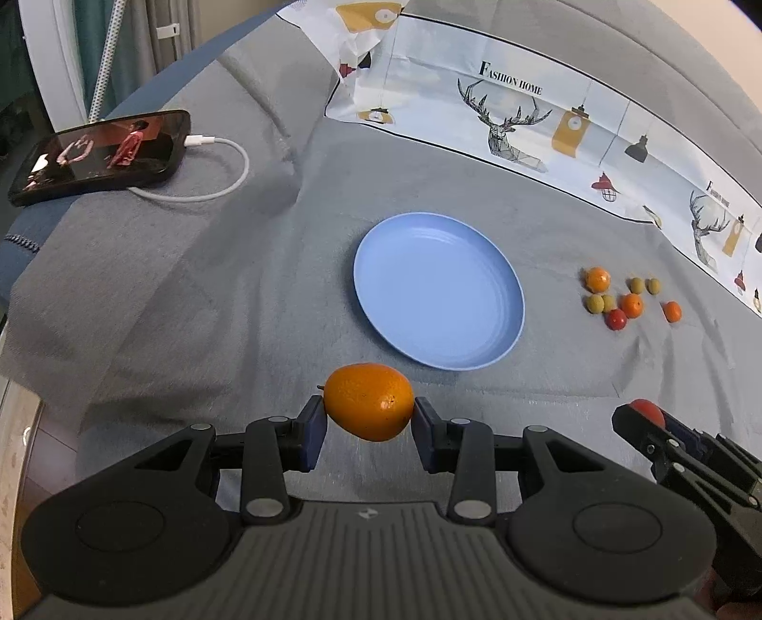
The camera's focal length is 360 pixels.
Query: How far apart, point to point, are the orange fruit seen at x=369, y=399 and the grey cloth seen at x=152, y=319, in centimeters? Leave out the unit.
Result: 14.1
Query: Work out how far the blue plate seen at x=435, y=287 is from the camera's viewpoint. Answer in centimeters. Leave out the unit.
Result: 37.1
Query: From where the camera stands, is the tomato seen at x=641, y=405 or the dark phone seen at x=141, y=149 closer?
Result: tomato
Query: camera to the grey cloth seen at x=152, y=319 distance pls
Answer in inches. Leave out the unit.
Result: 7.2
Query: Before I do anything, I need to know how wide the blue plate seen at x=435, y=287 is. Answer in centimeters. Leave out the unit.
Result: 18.9
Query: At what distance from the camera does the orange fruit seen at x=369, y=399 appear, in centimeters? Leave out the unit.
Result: 13.7
